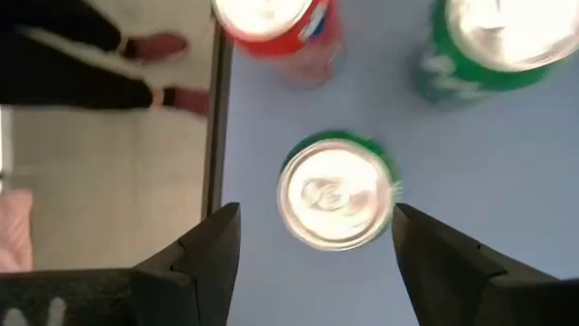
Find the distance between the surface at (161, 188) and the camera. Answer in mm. 1233 mm
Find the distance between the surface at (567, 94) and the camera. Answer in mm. 218 mm
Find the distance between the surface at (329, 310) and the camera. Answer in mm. 264 mm
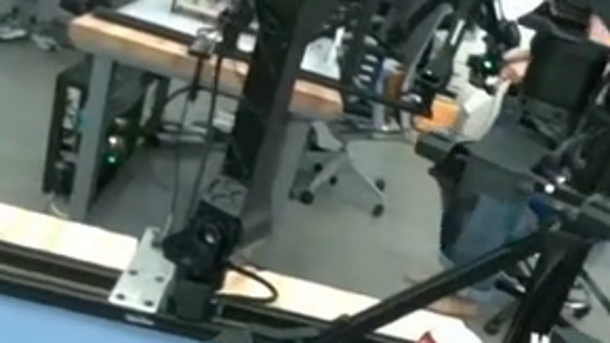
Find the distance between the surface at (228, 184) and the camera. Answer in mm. 686 mm
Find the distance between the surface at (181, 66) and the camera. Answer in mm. 1905 mm
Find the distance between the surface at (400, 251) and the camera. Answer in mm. 3127 mm
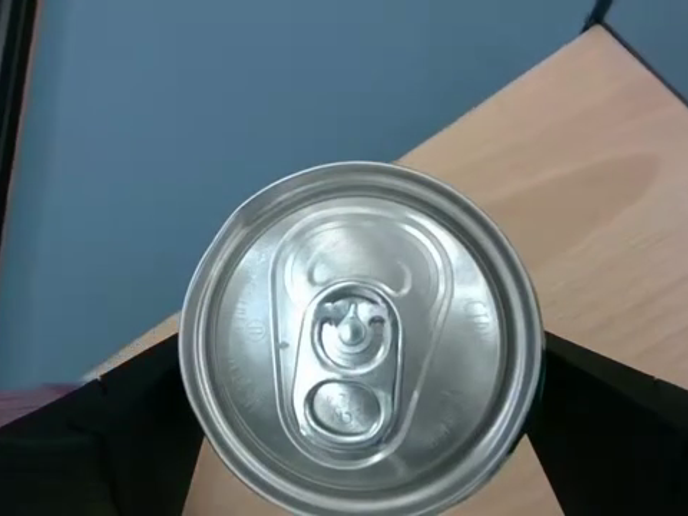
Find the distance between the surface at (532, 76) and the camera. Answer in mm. 208 mm
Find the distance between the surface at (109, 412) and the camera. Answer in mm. 63 mm
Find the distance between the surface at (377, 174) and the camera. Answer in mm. 88 mm
